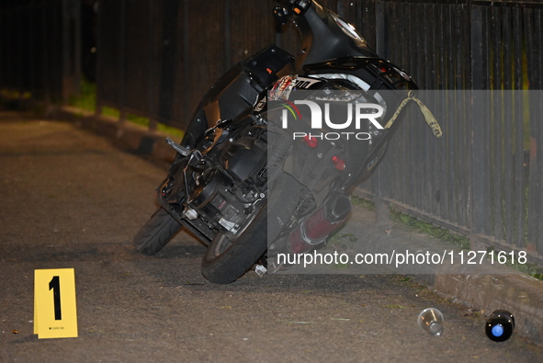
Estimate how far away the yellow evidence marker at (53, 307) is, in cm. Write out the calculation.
Opposite edges: (53, 268), (56, 338)
Physical size across the view: about 35.7 cm
Size in the image = sqrt((56 - 53)^2 + (338 - 268)^2) = 70 px
Focal length: about 1780 px
Depth = focal length * physical size / size in the image = 1780 * 35.7 / 70 = 907.8 cm
